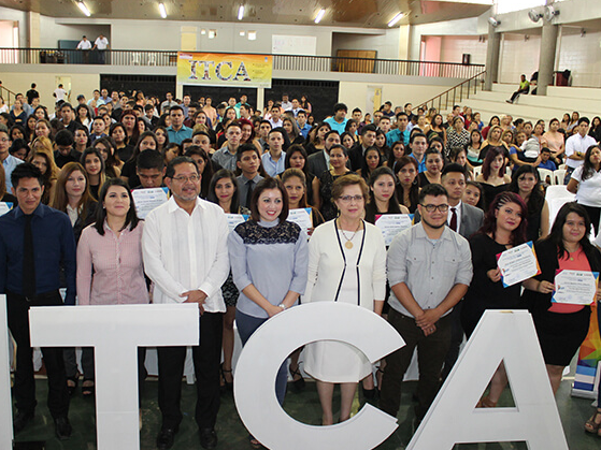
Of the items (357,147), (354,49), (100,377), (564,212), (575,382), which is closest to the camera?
(100,377)

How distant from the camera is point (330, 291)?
373cm

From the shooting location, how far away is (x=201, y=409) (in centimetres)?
386

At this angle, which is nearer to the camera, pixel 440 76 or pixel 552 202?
pixel 552 202

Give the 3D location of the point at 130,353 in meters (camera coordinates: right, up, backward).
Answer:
(-0.98, -0.75, -3.41)

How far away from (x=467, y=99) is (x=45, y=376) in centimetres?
2350

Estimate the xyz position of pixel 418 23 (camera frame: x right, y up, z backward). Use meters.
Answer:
(6.00, 10.29, -30.45)

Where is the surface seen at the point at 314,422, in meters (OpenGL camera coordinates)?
(0.10, -1.41, -4.27)

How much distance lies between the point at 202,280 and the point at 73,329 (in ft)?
2.75

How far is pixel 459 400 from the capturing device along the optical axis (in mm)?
3632

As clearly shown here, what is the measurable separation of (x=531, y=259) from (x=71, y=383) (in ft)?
11.4

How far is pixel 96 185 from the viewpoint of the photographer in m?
5.11

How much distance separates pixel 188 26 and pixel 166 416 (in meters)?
28.4

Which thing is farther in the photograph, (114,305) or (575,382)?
(575,382)

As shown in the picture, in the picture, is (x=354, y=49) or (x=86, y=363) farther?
(x=354, y=49)

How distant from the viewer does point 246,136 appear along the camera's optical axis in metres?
7.83

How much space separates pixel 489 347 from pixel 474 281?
57 centimetres

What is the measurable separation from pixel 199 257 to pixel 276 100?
21.6 meters

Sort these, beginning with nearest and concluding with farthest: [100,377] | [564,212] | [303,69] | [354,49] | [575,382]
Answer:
1. [100,377]
2. [564,212]
3. [575,382]
4. [303,69]
5. [354,49]

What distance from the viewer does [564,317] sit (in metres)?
4.05

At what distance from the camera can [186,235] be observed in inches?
147

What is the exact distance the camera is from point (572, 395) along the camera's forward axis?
4857 mm

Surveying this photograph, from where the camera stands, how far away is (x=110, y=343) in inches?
133
